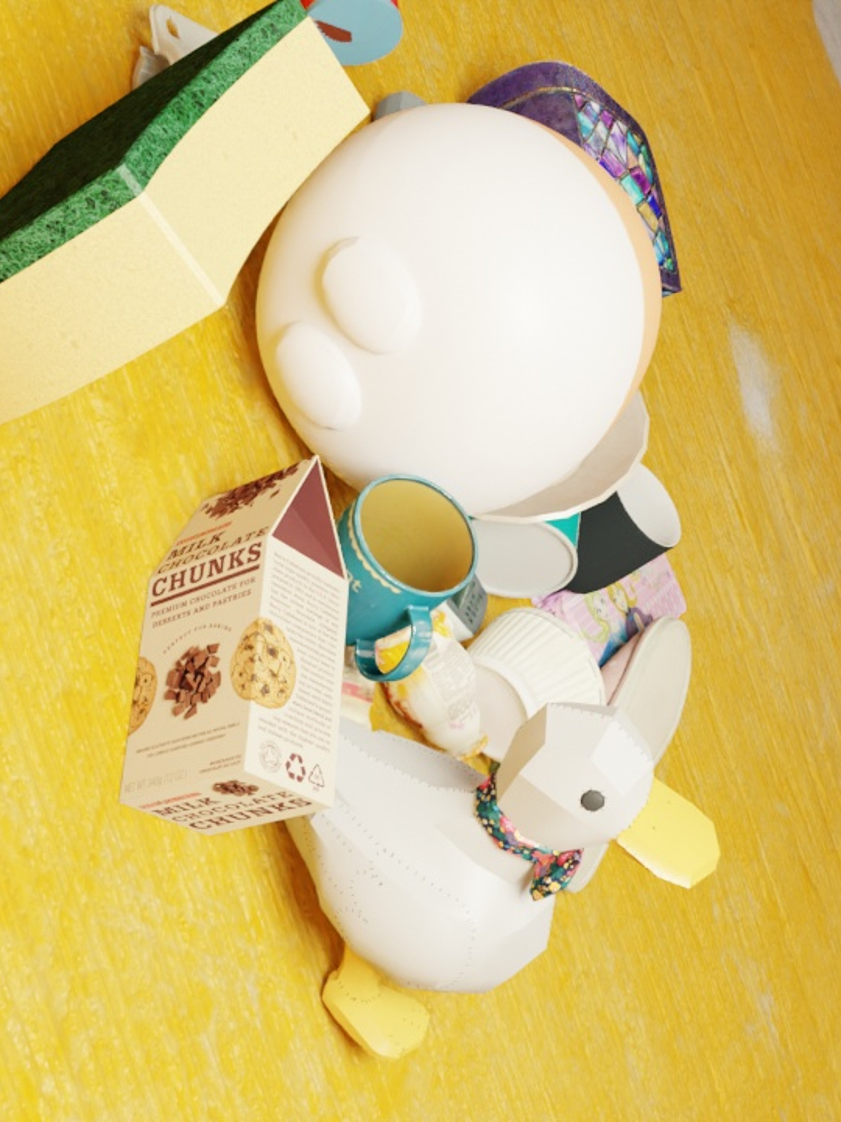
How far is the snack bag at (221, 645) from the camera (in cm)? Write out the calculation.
Edges: (259, 478), (225, 832)
Physical size ≈ 20.4 cm
Apparent size = √((259 − 225)² + (832 − 478)²) = 356 px
Focal length ≈ 1430 px
Distance = focal length × physical size / apparent size = 1430 × 20.4 / 356 = 81.9 cm
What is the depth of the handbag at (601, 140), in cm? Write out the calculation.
Edges: (477, 90), (681, 291)
Physical size ≈ 26.0 cm
Apparent size = √((681 − 477)² + (291 − 90)²) = 286 px
Distance = focal length × physical size / apparent size = 1430 × 26.0 / 286 = 130.0 cm
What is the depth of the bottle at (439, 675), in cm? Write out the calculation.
Edges: (405, 628), (460, 758)
Physical size ≈ 9.7 cm
Apparent size = √((460 − 405)² + (758 − 628)²) = 141 px
Distance = focal length × physical size / apparent size = 1430 × 9.7 / 141 = 98.4 cm
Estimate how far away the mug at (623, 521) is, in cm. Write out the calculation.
Edges: (565, 590), (671, 498)
Physical size ≈ 11.8 cm
Apparent size = √((671 − 565)² + (590 − 498)²) = 140 px
Distance = focal length × physical size / apparent size = 1430 × 11.8 / 140 = 120.5 cm
